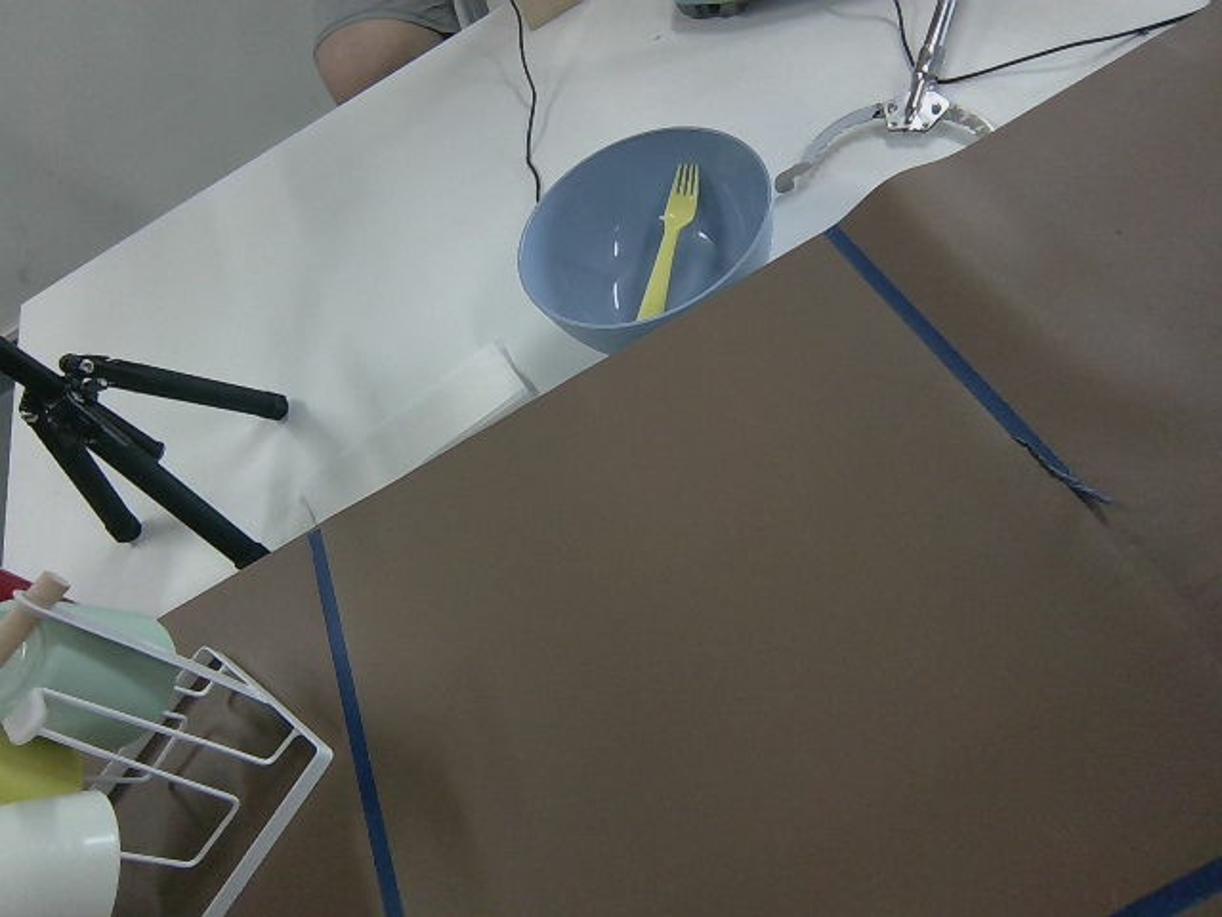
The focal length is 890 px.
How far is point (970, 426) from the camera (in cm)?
47.1
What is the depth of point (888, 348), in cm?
51.2
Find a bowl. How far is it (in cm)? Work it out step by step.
Pixel: (592, 237)
Edges: (531, 297), (759, 160)
Size in pixels = sqrt((759 - 531)^2 + (297 - 160)^2) = 266 px
Real size ≈ 19.2 cm
Distance from the camera = focal length * real size / size in pixels = 890 * 19.2 / 266 = 64.2 cm
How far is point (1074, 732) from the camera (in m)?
0.384
